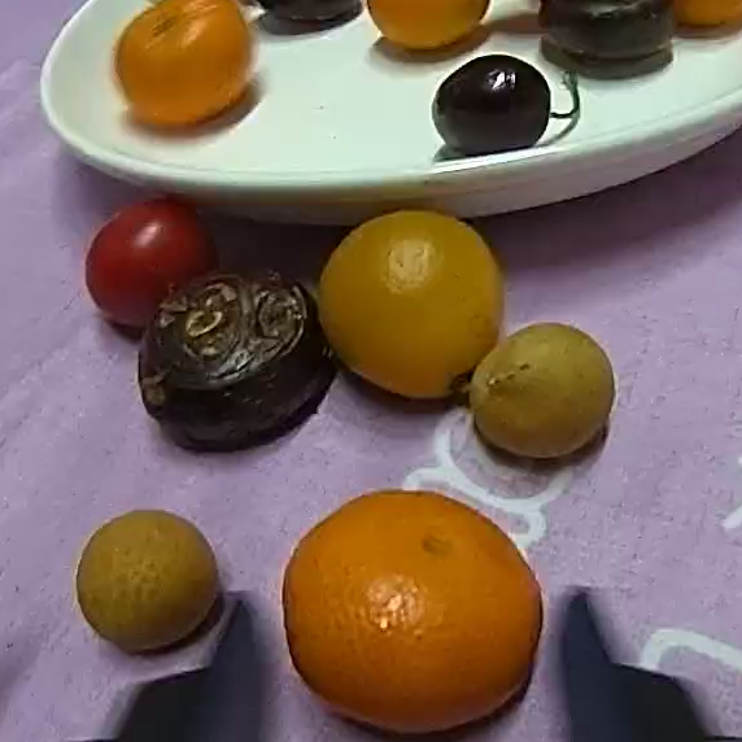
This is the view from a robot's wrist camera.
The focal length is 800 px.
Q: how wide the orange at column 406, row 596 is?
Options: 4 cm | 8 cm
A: 4 cm
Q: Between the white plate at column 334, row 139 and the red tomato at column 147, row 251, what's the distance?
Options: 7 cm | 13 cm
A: 7 cm
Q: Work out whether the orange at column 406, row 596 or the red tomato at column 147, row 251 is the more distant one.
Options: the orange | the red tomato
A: the red tomato
